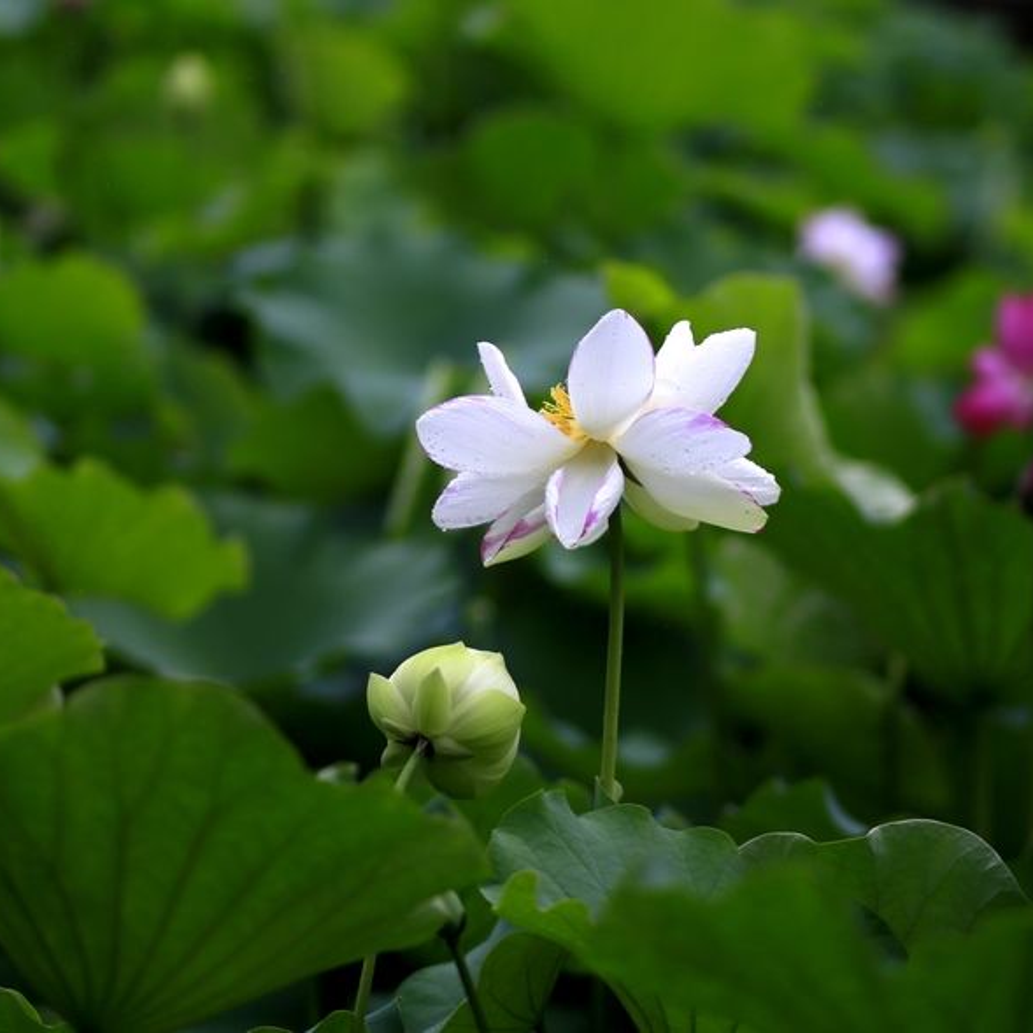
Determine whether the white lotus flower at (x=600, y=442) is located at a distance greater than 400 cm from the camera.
No.
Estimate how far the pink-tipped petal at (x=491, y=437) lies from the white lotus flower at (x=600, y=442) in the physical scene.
Around 6 cm.
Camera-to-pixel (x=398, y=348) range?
Around 309 cm.
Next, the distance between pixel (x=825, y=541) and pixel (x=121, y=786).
Around 81 cm.
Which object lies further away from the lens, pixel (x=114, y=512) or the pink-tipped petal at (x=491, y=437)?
Pixel (x=114, y=512).
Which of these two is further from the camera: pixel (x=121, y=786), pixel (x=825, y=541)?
Pixel (x=825, y=541).
